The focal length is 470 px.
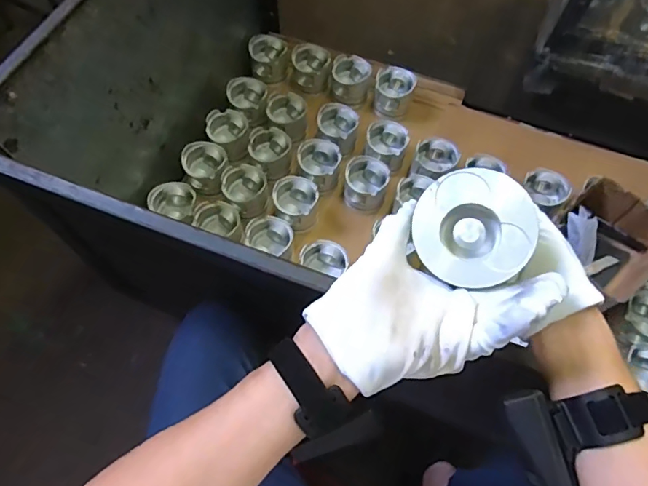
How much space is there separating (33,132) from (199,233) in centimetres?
34.1

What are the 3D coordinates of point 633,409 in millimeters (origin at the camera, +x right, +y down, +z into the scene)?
(216, 116, 330)

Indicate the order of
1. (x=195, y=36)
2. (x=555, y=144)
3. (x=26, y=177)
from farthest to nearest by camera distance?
(x=555, y=144), (x=195, y=36), (x=26, y=177)

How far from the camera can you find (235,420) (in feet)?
1.005

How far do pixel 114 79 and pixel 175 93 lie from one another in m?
0.178

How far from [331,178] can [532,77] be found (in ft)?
2.260

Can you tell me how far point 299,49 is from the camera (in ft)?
3.770

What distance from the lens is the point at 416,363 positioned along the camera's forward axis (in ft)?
1.042

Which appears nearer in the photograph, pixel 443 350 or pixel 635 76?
pixel 443 350

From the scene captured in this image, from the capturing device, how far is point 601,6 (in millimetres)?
1138

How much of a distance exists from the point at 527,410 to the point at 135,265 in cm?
99.2

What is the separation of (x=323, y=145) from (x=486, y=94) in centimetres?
81.6

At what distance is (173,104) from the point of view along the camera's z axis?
3.086 feet

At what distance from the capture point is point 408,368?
12.46 inches

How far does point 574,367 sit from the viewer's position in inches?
14.00

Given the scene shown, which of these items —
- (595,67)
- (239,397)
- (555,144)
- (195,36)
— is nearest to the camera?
(239,397)

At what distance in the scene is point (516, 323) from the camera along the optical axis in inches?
11.99

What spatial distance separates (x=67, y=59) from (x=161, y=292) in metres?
0.661

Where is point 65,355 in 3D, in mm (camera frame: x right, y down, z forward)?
(-639, 278, 1170)

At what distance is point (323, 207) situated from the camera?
1.030 m

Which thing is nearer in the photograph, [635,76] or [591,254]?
[591,254]

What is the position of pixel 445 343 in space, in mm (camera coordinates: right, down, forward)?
(84, 70, 327)

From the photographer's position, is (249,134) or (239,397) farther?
(249,134)
